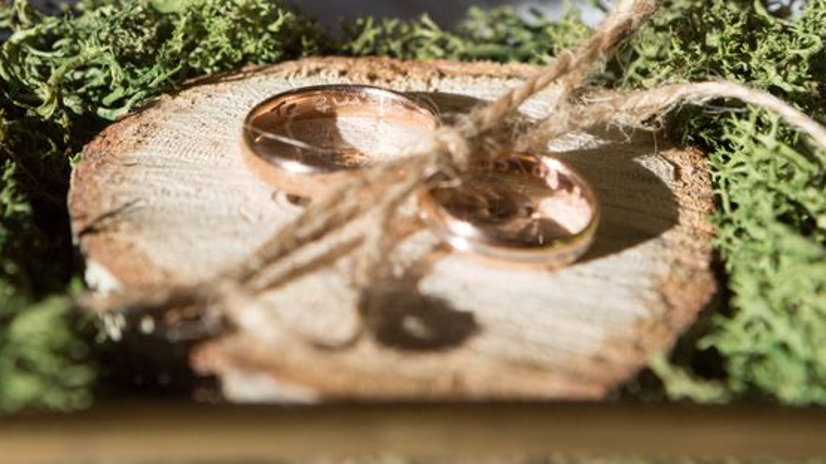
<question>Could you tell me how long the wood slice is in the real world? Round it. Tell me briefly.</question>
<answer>6 centimetres, roughly.</answer>
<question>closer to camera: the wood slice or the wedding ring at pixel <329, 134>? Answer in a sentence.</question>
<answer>It's the wood slice.</answer>
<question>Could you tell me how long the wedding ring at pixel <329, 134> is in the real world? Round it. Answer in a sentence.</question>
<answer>That's around 2 centimetres.</answer>
